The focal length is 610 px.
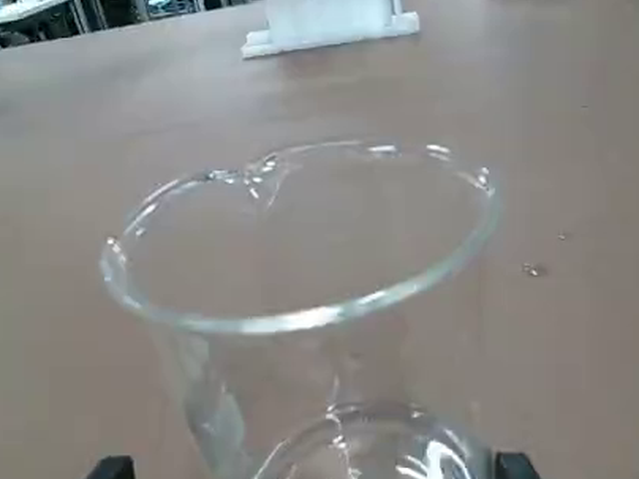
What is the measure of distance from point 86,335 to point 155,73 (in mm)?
581

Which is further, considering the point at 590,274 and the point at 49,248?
the point at 49,248

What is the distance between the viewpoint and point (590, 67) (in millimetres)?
501

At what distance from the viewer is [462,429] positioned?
0.612 feet

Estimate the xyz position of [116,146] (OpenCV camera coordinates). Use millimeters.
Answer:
(-174, -80, 535)

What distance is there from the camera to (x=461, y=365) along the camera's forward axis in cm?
21.2

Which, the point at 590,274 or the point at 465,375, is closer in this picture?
the point at 465,375

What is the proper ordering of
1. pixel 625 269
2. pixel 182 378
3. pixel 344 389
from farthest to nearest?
pixel 625 269, pixel 182 378, pixel 344 389

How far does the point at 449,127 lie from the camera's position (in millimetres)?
434

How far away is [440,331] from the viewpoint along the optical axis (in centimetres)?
22.3

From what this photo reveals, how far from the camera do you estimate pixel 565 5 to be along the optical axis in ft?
2.414

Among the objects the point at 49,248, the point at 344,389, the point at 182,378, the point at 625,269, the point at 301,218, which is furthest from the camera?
the point at 49,248

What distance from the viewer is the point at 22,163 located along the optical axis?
534 millimetres

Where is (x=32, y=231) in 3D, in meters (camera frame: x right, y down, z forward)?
(-0.182, -0.005, 0.398)

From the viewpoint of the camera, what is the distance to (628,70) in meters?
0.479

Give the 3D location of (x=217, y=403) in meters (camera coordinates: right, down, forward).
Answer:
(-0.034, 0.056, 0.209)

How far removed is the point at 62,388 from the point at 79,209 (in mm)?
196

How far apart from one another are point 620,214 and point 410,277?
0.377 feet

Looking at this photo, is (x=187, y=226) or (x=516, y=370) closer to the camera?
(x=516, y=370)

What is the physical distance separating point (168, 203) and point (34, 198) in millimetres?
182

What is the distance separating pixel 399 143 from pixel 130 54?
26.23 inches

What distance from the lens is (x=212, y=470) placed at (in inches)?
7.67

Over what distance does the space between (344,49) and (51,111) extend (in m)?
0.338
